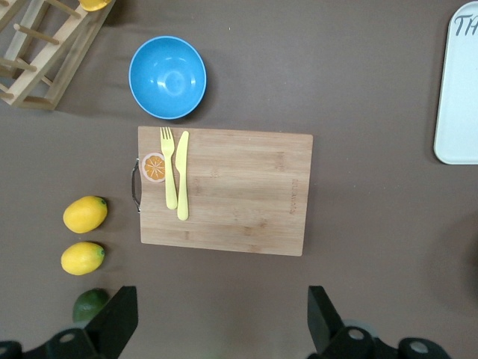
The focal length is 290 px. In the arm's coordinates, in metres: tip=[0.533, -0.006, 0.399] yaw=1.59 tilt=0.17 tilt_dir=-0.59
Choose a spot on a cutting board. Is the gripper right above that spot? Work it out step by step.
Cutting board: pixel (248, 176)
Where the gripper would land: (256, 168)
Offset right in the image: about -0.015 m
Offset up in the image: about -0.015 m
Image right, in the arm's axes = (cos(yaw), sin(yaw)) = (cos(1.59), sin(1.59)) = (-0.019, 1.000)
Image up, in the arm's axes = (-sin(yaw), cos(yaw)) = (-1.000, -0.019)
Move = offset right * image right + offset up * image up = -0.015 * (-0.019, 1.000) + (-0.015) * (-1.000, -0.019) = (0.015, -0.015) m
New position = tip + move = (0.533, -0.006) + (0.015, -0.015) = (0.548, -0.021) m
Length of the move = sqrt(0.015^2 + (-0.015)^2) = 0.021 m
Lined up (within 0.02 m)? 0.021 >= 0.02, so no
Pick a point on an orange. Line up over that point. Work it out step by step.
Orange: pixel (153, 161)
Where the gripper would land: (256, 168)
Offset right in the image: about -0.198 m
Offset up in the image: about 0.016 m
Image right, in the arm's axes = (cos(yaw), sin(yaw)) = (cos(1.59), sin(1.59)) = (-0.019, 1.000)
Image up, in the arm's axes = (-sin(yaw), cos(yaw)) = (-1.000, -0.019)
Move = offset right * image right + offset up * image up = -0.198 * (-0.019, 1.000) + 0.016 * (-1.000, -0.019) = (-0.012, -0.198) m
New position = tip + move = (0.533, -0.006) + (-0.012, -0.198) = (0.521, -0.204) m
Length of the move = sqrt((-0.012)^2 + (-0.198)^2) = 0.198 m
Lined up already (within 0.02 m)? 0.198 >= 0.02, so no
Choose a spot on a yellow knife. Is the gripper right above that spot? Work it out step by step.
Yellow knife: pixel (181, 151)
Where the gripper would land: (256, 168)
Offset right in the image: about -0.140 m
Offset up in the image: about 0.034 m
Image right, in the arm's axes = (cos(yaw), sin(yaw)) = (cos(1.59), sin(1.59)) = (-0.019, 1.000)
Image up, in the arm's axes = (-sin(yaw), cos(yaw)) = (-1.000, -0.019)
Move = offset right * image right + offset up * image up = -0.140 * (-0.019, 1.000) + 0.034 * (-1.000, -0.019) = (-0.031, -0.141) m
New position = tip + move = (0.533, -0.006) + (-0.031, -0.141) = (0.502, -0.147) m
Length of the move = sqrt((-0.031)^2 + (-0.141)^2) = 0.144 m
Lined up (within 0.02 m)? 0.144 >= 0.02, so no
